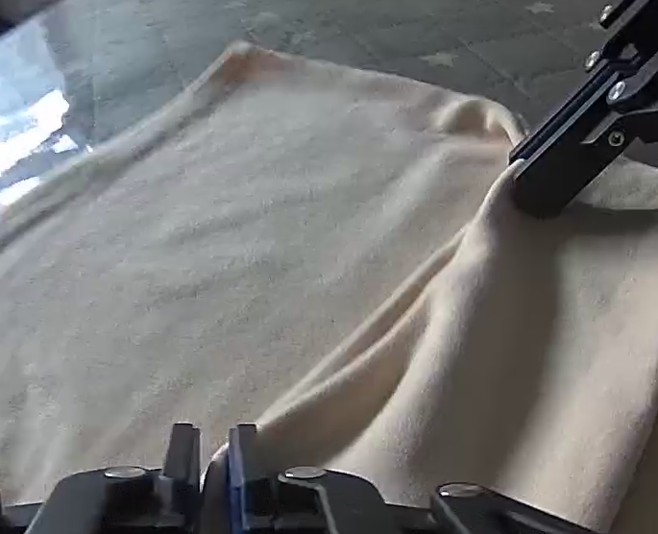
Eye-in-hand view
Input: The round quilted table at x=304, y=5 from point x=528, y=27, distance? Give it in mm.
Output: The Euclidean distance from the round quilted table at x=304, y=5 to point x=528, y=27 measures 172 mm.
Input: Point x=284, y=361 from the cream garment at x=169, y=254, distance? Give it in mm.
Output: The Euclidean distance from point x=284, y=361 to the cream garment at x=169, y=254 measures 77 mm.
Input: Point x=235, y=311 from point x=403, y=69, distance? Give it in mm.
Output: The Euclidean distance from point x=235, y=311 to point x=403, y=69 measures 204 mm.
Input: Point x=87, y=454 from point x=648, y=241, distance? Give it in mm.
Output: The Euclidean distance from point x=87, y=454 to point x=648, y=241 measures 184 mm.
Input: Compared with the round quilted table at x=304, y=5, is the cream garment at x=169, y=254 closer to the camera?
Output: Yes.
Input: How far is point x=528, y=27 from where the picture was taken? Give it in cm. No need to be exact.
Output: The estimated depth of point x=528, y=27 from the camera is 41 cm.
